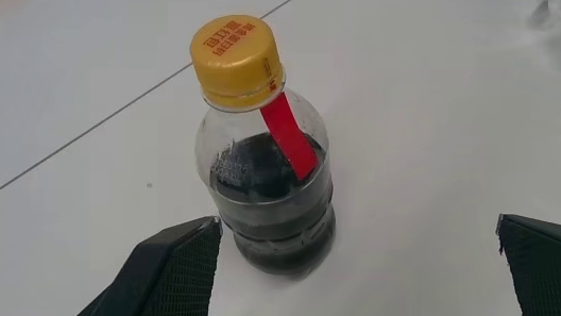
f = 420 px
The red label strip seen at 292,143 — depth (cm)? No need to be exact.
Its depth is about 16 cm.

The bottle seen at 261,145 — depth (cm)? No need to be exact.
Its depth is about 16 cm.

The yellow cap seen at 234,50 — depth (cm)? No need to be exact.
Its depth is about 13 cm.

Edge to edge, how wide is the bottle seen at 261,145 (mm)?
I'd put it at 55 mm.

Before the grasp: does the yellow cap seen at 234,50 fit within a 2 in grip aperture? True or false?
True

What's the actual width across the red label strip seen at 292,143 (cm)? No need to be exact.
I'd say 1 cm.

